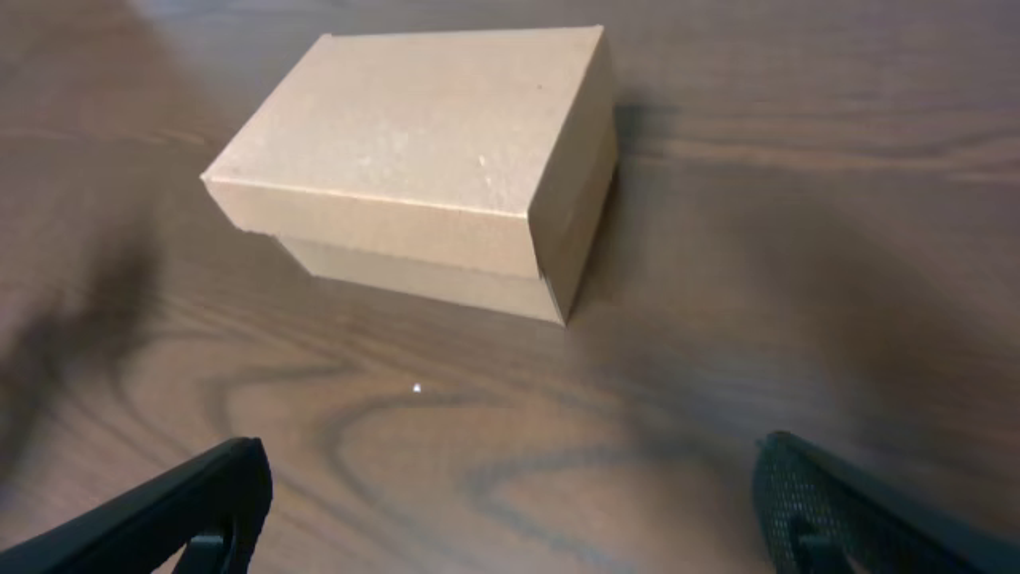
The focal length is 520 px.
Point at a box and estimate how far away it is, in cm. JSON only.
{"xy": [419, 160], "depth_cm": 24.6}
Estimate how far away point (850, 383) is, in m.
0.243
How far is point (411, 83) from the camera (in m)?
0.283
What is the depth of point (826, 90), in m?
0.339
